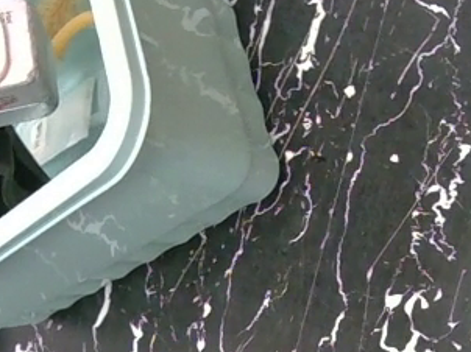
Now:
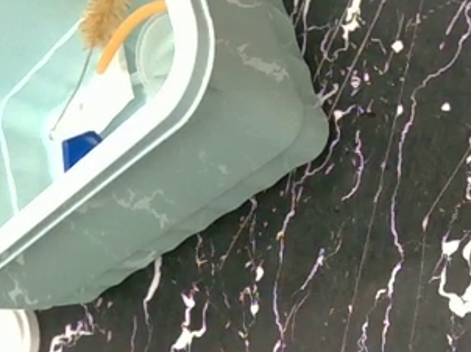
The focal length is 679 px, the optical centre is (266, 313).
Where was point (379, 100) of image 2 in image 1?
[330, 145]
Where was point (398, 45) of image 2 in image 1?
[350, 90]
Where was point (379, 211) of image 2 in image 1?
[325, 257]
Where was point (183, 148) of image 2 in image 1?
[122, 197]
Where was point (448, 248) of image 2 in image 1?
[391, 301]
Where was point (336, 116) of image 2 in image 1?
[287, 156]
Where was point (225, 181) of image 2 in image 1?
[175, 214]
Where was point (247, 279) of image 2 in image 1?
[194, 314]
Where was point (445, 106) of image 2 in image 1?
[394, 157]
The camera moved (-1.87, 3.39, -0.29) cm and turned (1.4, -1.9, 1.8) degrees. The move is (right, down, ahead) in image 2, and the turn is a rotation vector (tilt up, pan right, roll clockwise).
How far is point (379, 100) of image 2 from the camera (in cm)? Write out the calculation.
Same point in image 1: (330, 145)
Lens distortion: small
With the camera's turn undone = (330, 145) rotated by (-1.4, 1.9, -1.8) degrees = (347, 160)
Shift in y = 160 - 100 = 60 px
Pixels from centre = 160 - 313 = -153 px
Depth = (focal length · move down - pixels from centre · move ahead) / shift = (679 · 3.39 - (-153) · (-0.29)) / 60 = (2301.81 - 44.37) / 60 = 2257.44 / 60 = 37.6 cm
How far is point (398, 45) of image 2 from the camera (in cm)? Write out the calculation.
Same point in image 1: (350, 90)
Lens distortion: small
With the camera's turn undone = (350, 90) rotated by (-1.4, 1.9, -1.8) degrees = (365, 104)
Shift in y = 104 - 45 = 59 px
Pixels from centre = 104 - 313 = -209 px
Depth = (focal length · move down - pixels from centre · move ahead) / shift = (679 · 3.39 - (-209) · (-0.29)) / 59 = (2301.81 - 60.61) / 59 = 2241.2 / 59 = 38.0 cm
